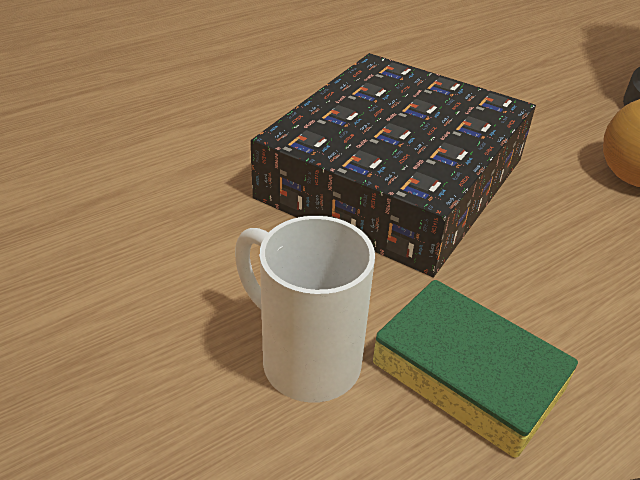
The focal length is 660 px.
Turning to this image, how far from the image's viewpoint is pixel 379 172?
1.656ft

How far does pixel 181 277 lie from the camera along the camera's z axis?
49.8cm

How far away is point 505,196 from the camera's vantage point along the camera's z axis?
1.932 feet

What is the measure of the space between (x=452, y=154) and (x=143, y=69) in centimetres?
39.2

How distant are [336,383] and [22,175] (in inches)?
14.02

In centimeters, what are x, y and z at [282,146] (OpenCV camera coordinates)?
(-3.0, -7.4, 52.7)

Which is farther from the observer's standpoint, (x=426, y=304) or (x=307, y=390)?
(x=426, y=304)

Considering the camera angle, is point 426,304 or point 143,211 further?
point 143,211

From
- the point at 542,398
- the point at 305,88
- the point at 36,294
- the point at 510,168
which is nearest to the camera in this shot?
the point at 542,398

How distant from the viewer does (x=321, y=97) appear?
23.14 inches

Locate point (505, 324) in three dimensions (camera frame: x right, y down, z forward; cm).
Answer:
(12.2, 5.5, 43.5)

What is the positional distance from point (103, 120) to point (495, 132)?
0.378m

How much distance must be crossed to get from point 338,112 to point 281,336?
0.250 metres

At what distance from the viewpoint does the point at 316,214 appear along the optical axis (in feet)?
1.769

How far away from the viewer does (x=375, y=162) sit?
0.515 m

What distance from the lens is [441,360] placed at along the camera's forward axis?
41.0 cm

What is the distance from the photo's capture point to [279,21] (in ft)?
2.800
